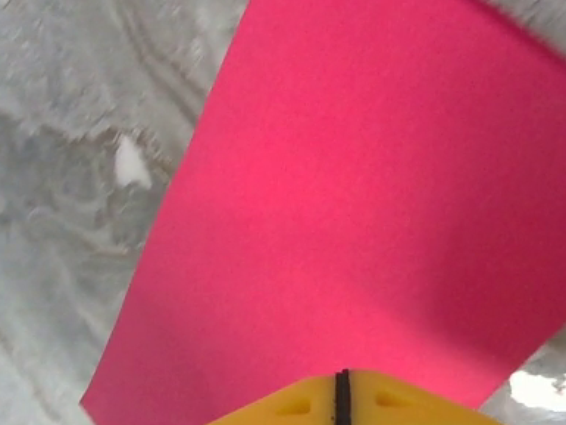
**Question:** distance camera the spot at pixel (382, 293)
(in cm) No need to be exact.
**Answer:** Around 12 centimeters.

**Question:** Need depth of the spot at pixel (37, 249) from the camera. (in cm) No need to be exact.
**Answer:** Estimated at 27 centimeters.

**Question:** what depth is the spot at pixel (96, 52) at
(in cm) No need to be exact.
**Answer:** 19 centimeters from the camera.

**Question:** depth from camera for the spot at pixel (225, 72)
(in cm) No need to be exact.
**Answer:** 14 centimeters or so.

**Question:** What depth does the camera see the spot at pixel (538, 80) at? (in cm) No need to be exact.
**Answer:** Its depth is about 9 centimeters.

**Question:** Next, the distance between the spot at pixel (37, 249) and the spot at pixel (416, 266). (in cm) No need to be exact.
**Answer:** Just about 20 centimeters.

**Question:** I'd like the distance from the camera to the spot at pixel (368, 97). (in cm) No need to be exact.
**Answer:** The spot at pixel (368, 97) sits about 11 centimeters away.

